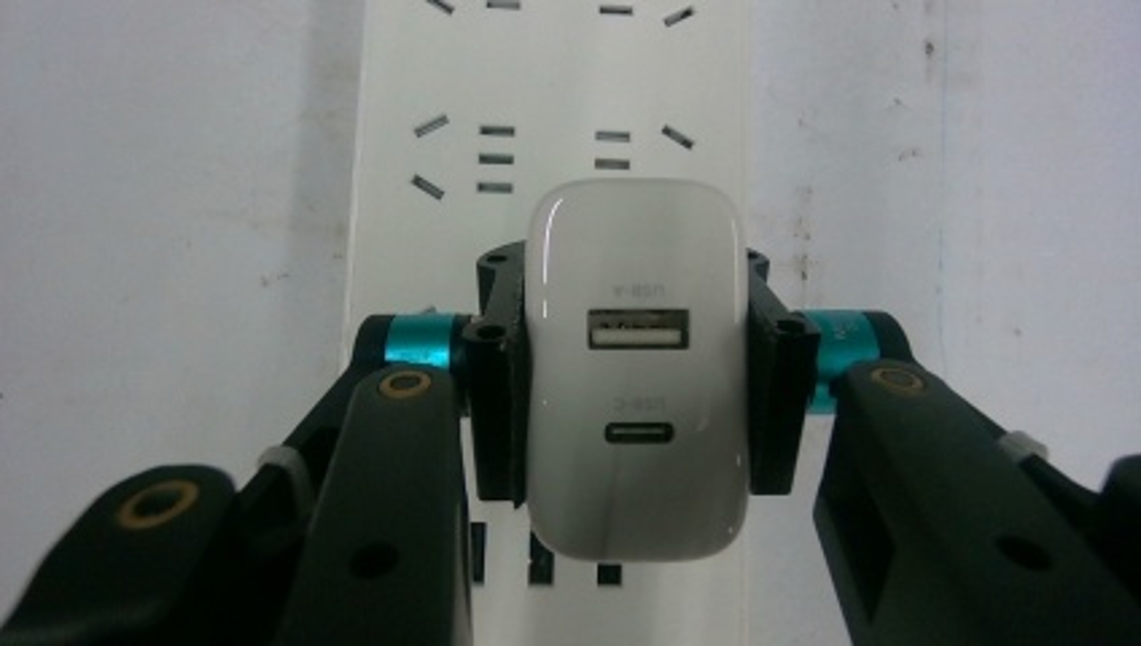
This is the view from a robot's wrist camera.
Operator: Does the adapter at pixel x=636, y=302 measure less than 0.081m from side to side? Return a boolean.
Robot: True
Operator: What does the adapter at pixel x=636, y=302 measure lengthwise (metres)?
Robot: 0.059
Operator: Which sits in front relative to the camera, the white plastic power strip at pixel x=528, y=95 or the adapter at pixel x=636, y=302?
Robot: adapter
